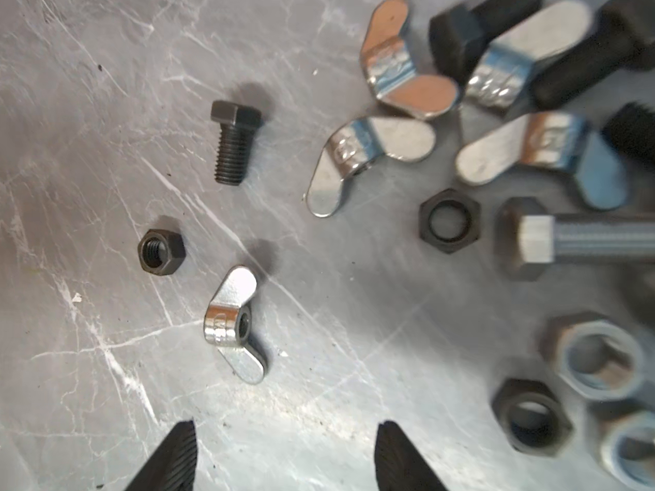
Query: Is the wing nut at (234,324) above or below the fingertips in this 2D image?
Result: above
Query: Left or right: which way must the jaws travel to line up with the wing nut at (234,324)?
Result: left
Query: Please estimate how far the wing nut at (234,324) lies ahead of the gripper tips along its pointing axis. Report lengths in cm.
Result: 6.2 cm
